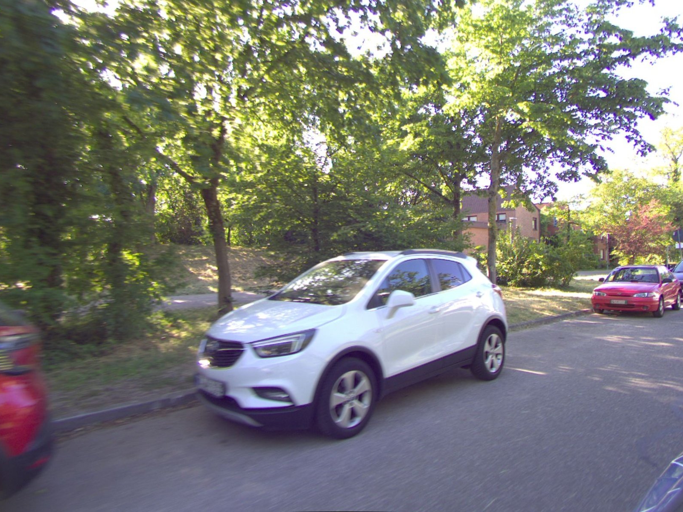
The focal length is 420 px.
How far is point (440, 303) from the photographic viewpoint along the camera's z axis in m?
4.73

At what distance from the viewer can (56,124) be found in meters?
6.02

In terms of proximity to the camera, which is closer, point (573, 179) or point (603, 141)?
point (603, 141)

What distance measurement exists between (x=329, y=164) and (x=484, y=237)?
109 ft

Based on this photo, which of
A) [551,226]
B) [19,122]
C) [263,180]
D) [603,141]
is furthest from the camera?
[551,226]

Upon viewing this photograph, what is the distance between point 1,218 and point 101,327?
7.69ft

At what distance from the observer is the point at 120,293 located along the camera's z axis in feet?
21.8

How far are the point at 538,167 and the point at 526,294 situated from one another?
5395mm

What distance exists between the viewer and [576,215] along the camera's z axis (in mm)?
25237

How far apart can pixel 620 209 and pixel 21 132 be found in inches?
1754

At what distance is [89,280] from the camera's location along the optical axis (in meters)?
7.74

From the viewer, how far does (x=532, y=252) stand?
18.8 metres

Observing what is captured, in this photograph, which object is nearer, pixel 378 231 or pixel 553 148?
pixel 378 231

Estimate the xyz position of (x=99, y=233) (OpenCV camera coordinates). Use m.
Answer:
(-3.91, -0.35, 6.87)

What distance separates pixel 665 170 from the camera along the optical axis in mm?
45655

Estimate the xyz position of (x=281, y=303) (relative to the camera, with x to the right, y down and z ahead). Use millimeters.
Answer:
(-607, 456, 4272)

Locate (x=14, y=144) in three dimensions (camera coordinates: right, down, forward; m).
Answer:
(-4.72, -1.54, 6.14)

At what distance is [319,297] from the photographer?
4331mm

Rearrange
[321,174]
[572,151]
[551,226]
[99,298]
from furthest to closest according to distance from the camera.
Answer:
[551,226], [572,151], [321,174], [99,298]

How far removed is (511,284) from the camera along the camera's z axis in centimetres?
1925

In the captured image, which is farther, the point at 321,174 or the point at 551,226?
the point at 551,226

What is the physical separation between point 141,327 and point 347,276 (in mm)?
5156

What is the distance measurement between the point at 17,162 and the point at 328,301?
5.29 meters
